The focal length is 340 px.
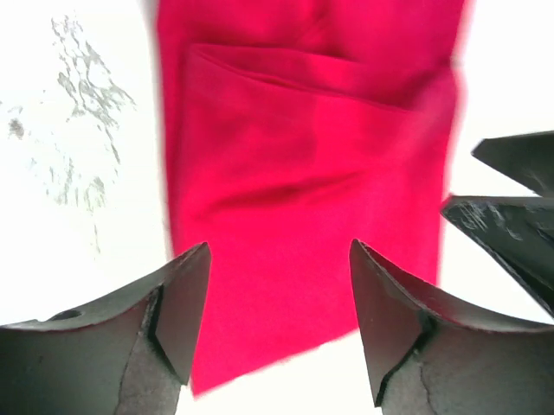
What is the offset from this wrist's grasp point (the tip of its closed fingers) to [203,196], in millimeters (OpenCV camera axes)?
(-43, -25, 44)

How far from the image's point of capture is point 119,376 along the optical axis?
67 mm

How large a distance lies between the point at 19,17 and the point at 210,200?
0.375 ft

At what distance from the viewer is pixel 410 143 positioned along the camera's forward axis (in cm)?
24.7

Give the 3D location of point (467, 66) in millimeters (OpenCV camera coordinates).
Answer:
(151, -116, 274)

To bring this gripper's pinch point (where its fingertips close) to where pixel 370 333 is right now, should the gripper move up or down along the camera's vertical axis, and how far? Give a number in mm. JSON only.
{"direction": "down", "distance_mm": 24}

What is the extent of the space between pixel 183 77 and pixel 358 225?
0.508 feet

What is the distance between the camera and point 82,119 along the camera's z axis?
0.519 feet

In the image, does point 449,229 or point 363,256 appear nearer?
point 363,256

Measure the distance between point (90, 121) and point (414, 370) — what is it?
167 mm

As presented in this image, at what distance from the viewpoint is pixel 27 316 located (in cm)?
17.1

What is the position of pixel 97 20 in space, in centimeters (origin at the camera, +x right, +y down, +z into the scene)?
(-8.2, -8.4, 15.0)

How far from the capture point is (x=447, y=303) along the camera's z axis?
8.2 centimetres

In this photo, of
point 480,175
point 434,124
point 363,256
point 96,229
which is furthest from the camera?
point 480,175

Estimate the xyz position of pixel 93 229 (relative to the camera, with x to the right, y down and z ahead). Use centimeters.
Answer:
(-9.8, 1.1, 17.4)

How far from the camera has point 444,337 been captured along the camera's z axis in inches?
2.47

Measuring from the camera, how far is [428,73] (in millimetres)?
240

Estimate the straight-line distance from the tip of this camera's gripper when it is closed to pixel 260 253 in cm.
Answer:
7.4

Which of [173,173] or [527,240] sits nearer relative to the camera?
[527,240]

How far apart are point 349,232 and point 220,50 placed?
0.486ft

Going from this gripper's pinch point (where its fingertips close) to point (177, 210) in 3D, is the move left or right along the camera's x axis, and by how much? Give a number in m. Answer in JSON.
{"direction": "left", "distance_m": 0.057}

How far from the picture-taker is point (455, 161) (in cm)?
30.3

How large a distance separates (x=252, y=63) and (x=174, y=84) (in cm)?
4.2

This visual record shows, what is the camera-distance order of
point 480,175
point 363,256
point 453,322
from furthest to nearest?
point 480,175 → point 363,256 → point 453,322

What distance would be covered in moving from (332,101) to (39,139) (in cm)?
15.5

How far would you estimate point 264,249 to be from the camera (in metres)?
0.222

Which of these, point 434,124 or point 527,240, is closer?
point 527,240
